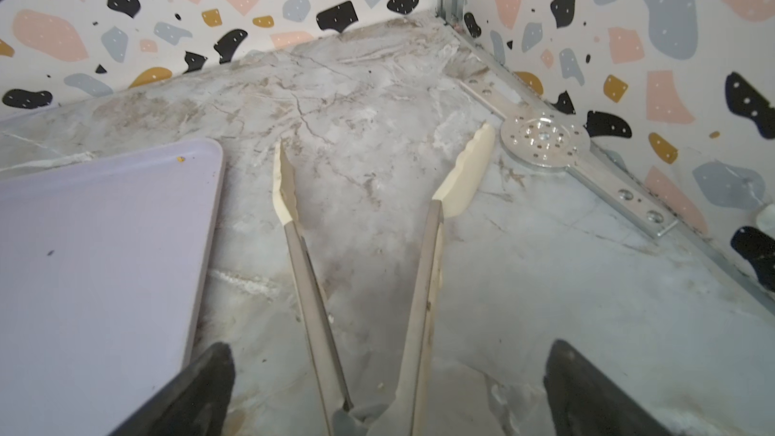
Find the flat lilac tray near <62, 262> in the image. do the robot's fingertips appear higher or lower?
Lower

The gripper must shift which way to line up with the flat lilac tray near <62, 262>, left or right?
Left

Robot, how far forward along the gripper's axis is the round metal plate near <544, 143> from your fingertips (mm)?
175mm

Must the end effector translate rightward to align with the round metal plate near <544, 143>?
Yep

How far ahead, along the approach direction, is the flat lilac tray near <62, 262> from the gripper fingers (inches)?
4.6in

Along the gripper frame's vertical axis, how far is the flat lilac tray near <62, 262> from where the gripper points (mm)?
Down by 67mm

